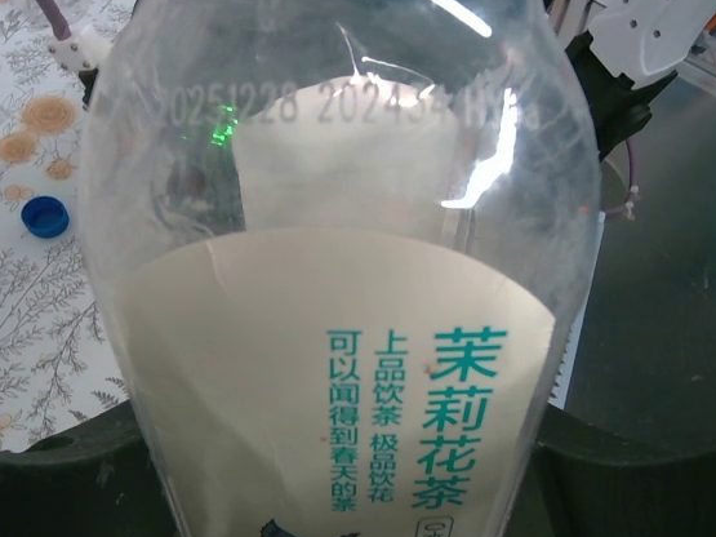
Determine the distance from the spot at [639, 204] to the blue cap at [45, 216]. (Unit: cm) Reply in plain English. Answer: About 57.8 centimeters apart.
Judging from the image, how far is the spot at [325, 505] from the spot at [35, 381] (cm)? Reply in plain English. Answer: Approximately 34.7 centimeters.
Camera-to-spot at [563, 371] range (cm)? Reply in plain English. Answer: 44.8 centimeters or so.
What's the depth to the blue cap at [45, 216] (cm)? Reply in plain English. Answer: Close to 37.7 centimeters.
